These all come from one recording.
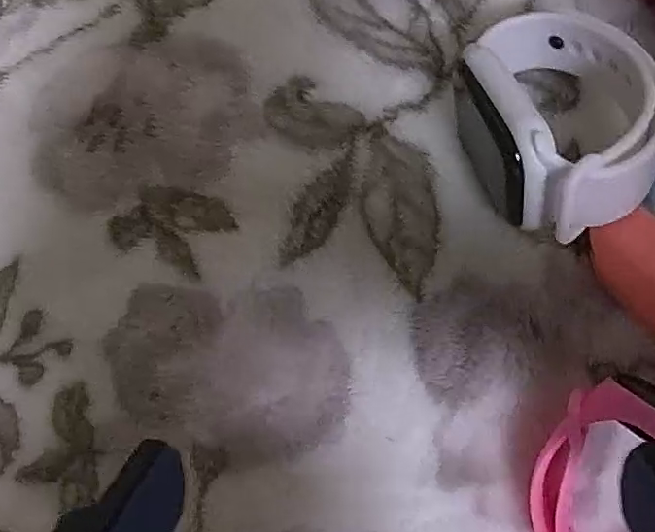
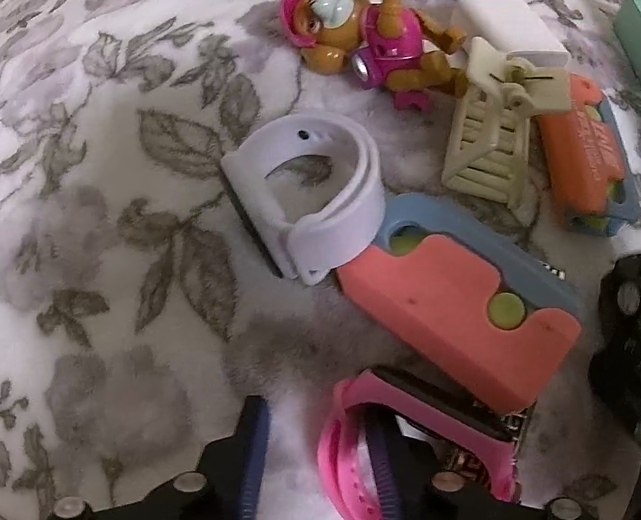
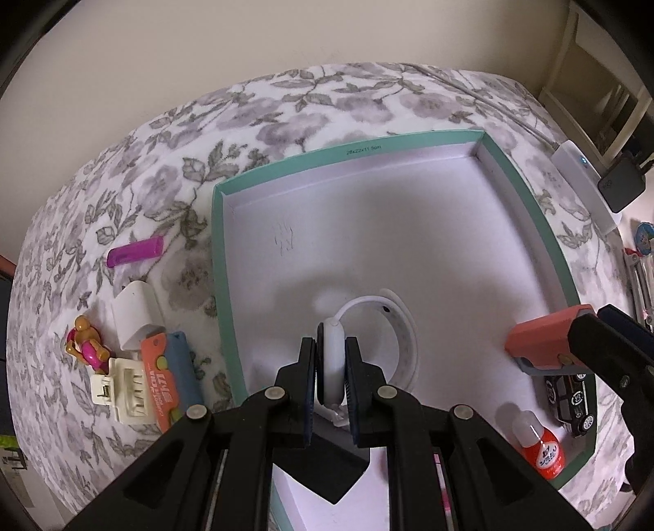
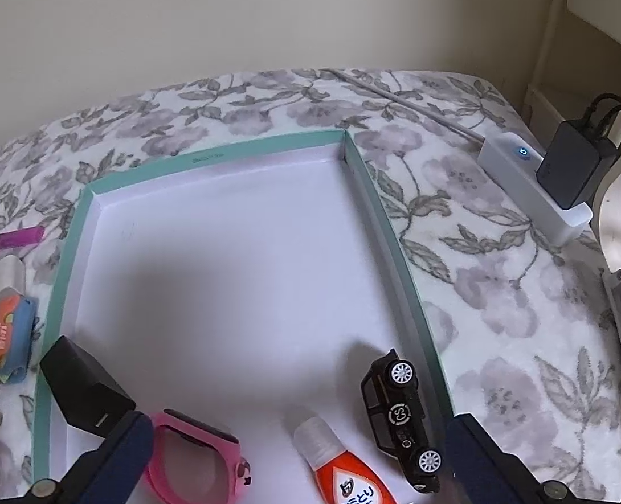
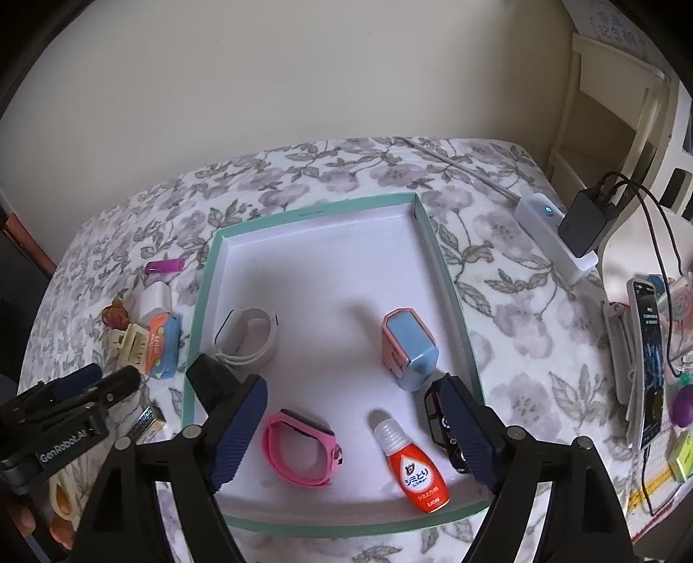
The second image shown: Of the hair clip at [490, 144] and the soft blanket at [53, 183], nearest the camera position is the hair clip.
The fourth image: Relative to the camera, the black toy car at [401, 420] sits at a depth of 0.14 m.
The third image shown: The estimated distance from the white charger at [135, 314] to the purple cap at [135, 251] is 0.07 m.
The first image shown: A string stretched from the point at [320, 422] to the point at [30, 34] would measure 0.16 m.
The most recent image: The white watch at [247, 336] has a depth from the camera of 0.23 m.
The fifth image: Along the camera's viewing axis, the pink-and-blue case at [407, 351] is 0.14 m out.
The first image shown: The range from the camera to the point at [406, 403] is 0.14 m.
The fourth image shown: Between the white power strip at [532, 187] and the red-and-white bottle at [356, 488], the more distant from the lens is the white power strip.
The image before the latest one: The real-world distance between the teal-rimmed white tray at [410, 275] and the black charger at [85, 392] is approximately 0.18 m.
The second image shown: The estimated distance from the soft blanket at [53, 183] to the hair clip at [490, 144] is 0.18 m.
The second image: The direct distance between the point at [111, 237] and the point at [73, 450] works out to 0.08 m.
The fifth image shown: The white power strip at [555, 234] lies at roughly 0.22 m from the camera.
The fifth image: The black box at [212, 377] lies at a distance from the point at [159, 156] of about 0.55 m.
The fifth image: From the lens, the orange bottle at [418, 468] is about 0.15 m away.
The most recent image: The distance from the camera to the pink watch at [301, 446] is 0.18 m.
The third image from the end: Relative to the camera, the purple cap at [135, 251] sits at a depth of 0.18 m.
